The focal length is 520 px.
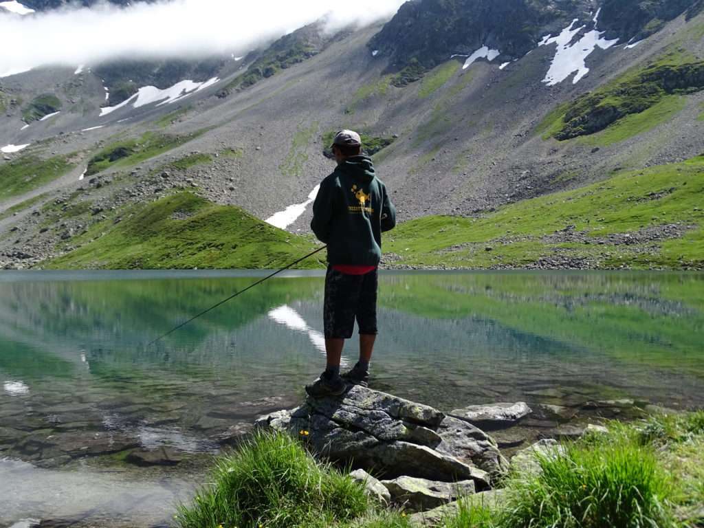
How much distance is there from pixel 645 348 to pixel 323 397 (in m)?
18.3

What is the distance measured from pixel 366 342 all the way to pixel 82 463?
6.01m

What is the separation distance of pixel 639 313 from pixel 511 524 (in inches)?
1310

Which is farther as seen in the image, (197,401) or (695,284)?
(695,284)

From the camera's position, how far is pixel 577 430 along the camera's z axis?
11.6 metres

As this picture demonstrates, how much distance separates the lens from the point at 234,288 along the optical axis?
60500 millimetres

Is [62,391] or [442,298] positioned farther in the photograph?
[442,298]

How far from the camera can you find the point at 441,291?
2143 inches

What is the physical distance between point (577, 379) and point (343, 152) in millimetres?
12298

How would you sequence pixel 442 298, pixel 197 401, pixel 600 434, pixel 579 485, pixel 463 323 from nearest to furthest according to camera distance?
pixel 579 485, pixel 600 434, pixel 197 401, pixel 463 323, pixel 442 298

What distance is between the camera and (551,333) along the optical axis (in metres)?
27.2

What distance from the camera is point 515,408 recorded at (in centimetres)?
1311

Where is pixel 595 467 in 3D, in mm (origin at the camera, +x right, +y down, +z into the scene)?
(2240, 1867, 4766)

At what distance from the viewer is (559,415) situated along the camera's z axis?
42.5 ft

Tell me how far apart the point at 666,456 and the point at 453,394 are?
30.3 feet

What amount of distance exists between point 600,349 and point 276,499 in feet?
65.7

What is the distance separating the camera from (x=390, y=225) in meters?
9.92

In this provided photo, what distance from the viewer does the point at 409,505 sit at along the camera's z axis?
7.14m

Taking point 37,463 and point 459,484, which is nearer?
point 459,484

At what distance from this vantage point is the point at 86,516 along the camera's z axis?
7.87m

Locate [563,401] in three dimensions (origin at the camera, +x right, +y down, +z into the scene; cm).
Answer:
(582, 379, 1427)

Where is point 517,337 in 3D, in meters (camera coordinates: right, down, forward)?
(8.18, 3.66, 25.66)

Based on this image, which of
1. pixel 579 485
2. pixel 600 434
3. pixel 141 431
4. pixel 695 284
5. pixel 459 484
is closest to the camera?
pixel 579 485
